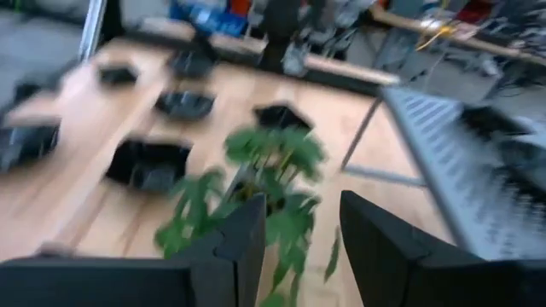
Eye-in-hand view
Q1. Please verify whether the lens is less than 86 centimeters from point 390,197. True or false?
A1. true

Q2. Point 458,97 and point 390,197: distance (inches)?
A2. 121.9 inches

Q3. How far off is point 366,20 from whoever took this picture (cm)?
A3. 196.2 centimeters

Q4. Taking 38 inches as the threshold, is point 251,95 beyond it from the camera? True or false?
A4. false

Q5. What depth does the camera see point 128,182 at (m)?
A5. 0.327 meters

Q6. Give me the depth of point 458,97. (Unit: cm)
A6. 289.5 centimeters

